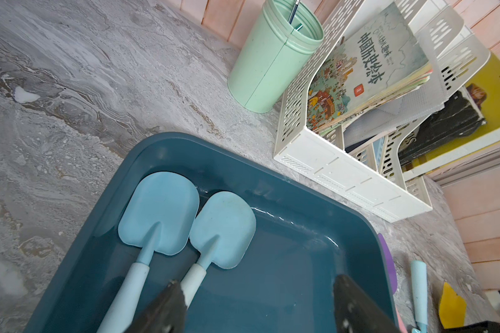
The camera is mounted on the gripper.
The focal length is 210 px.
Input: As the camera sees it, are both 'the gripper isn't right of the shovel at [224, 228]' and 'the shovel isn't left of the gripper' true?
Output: no
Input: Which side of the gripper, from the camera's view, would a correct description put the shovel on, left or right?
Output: left
